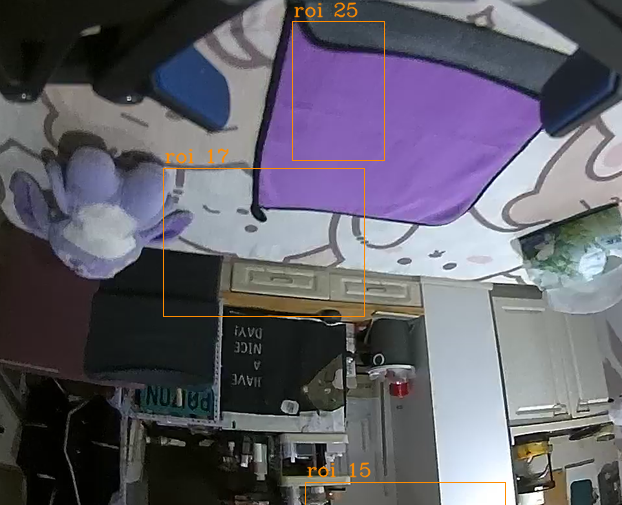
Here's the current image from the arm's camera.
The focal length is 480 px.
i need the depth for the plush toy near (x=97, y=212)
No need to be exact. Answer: 21 inches
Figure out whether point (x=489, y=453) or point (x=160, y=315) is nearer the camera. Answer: point (x=160, y=315)
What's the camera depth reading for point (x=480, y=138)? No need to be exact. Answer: 20 inches
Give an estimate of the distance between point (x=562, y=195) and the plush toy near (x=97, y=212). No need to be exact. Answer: 24 inches
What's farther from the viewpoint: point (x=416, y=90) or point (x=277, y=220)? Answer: point (x=277, y=220)
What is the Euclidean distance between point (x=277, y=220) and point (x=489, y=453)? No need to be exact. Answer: 81 inches
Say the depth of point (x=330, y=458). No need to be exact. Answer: 85 inches
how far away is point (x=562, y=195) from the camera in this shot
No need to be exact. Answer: 24 inches
